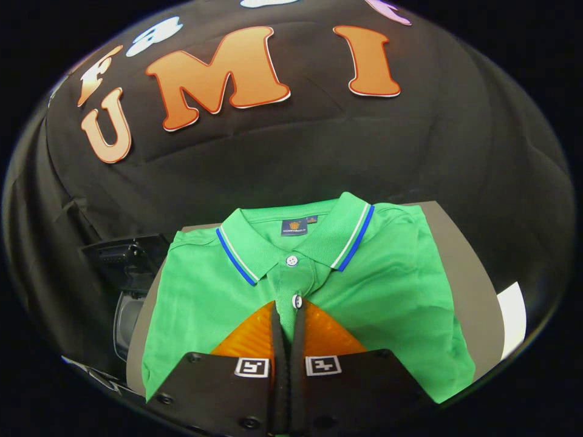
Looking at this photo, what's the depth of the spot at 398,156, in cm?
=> From the lens, the spot at 398,156 is about 55.8 centimeters away.
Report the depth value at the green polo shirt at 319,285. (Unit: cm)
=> The camera is separated from the green polo shirt at 319,285 by 15.2 centimeters.
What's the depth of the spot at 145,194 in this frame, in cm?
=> The spot at 145,194 appears at a camera distance of 62.3 centimeters.
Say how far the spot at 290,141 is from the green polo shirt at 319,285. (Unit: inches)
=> distance from the spot at 290,141 to the green polo shirt at 319,285 is roughly 19.5 inches
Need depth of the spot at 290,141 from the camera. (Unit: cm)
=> The camera is separated from the spot at 290,141 by 53.0 centimeters.
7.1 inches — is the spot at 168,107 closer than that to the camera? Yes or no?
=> no
